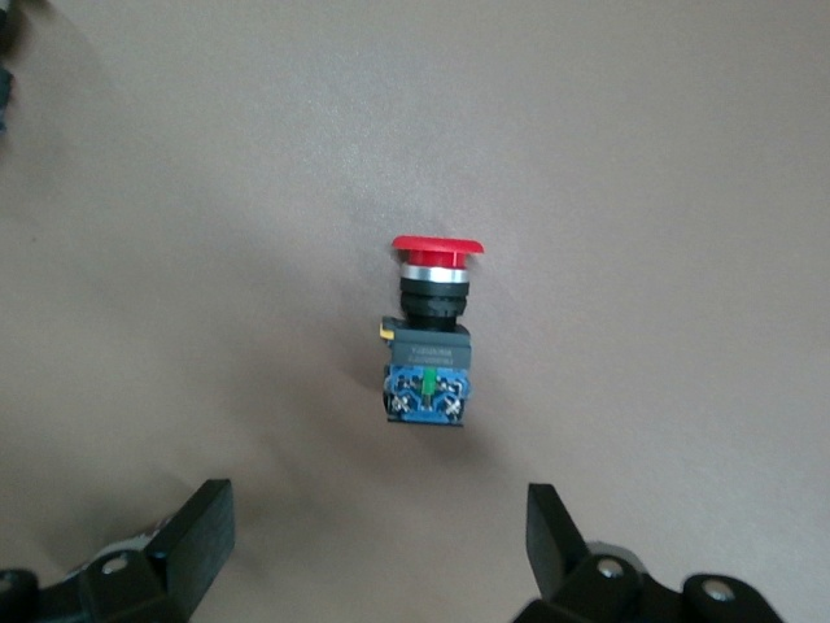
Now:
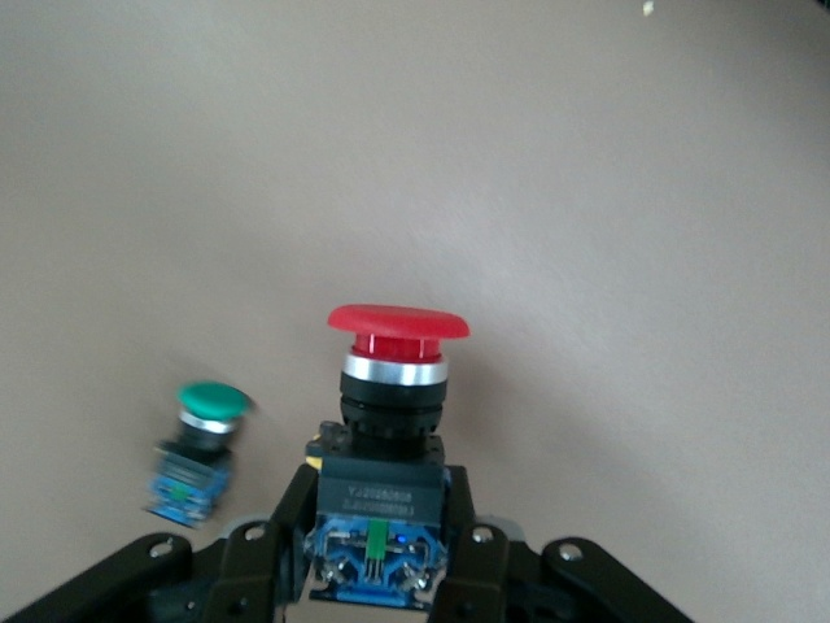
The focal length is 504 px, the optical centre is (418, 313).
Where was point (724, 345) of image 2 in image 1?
out of view
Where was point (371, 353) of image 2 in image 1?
moved
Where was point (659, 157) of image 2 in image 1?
out of view
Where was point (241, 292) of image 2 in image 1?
out of view
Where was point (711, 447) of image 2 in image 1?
[653, 93]
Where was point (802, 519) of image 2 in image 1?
[740, 184]
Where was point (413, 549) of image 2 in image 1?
moved
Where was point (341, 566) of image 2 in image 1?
moved
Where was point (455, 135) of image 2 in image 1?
out of view
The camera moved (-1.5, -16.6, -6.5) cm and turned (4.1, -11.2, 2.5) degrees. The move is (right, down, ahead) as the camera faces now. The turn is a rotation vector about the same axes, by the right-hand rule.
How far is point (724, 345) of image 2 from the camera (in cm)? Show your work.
In image 1: out of view, so can't triangulate
Estimated depth: about 27.5 cm
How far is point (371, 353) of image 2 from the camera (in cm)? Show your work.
In image 1: it moved, so can't triangulate
Estimated depth: about 13.1 cm
